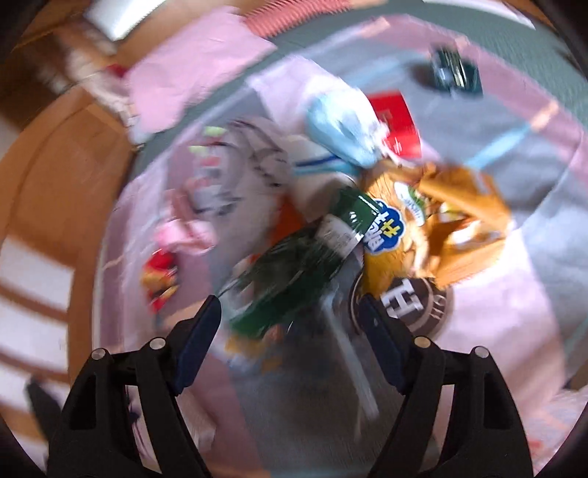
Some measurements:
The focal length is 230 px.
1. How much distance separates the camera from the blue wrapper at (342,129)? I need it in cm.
16.5 centimetres
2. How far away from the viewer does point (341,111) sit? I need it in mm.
167 millimetres
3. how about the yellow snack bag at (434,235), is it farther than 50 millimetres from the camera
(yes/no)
yes
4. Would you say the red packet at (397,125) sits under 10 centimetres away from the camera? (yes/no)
no
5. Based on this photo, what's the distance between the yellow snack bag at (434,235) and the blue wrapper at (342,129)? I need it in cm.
10.8 centimetres
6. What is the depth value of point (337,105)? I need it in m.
0.167 metres
